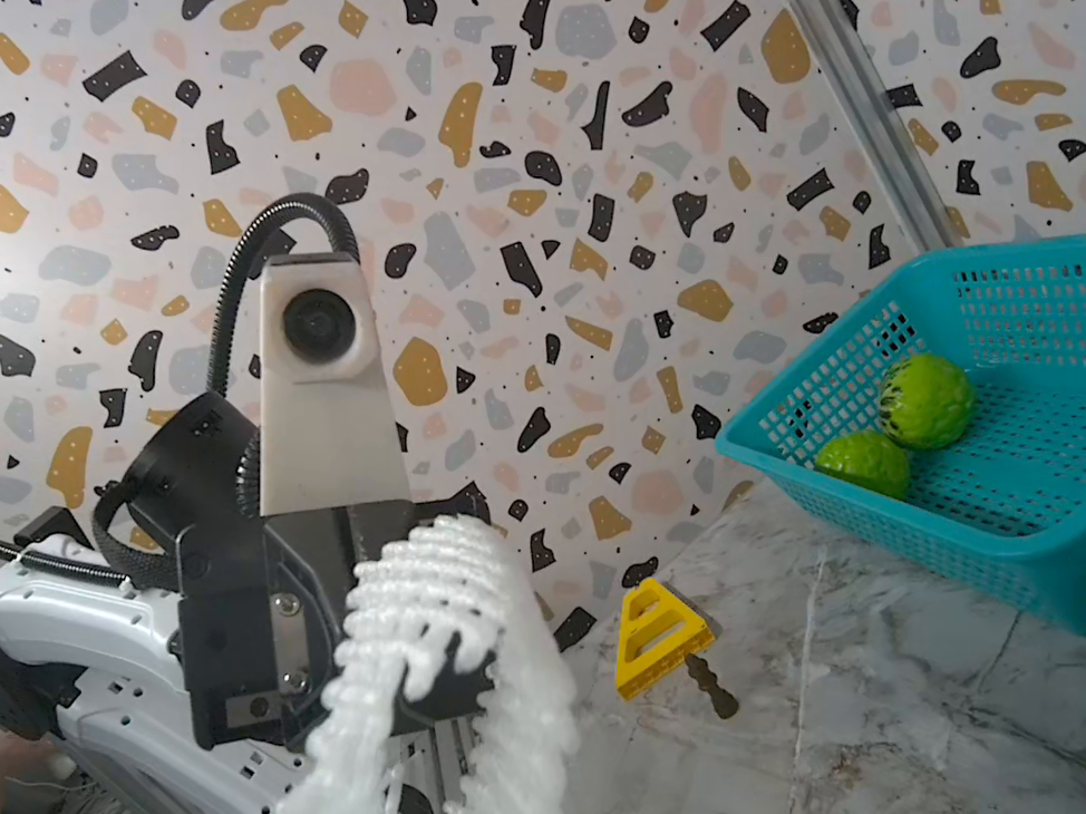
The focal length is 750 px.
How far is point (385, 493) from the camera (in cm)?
24.8
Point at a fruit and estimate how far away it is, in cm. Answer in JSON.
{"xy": [924, 403], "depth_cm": 59.4}
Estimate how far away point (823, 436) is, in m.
0.689
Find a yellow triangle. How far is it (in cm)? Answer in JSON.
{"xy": [665, 630], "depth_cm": 69.1}
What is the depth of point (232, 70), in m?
0.712
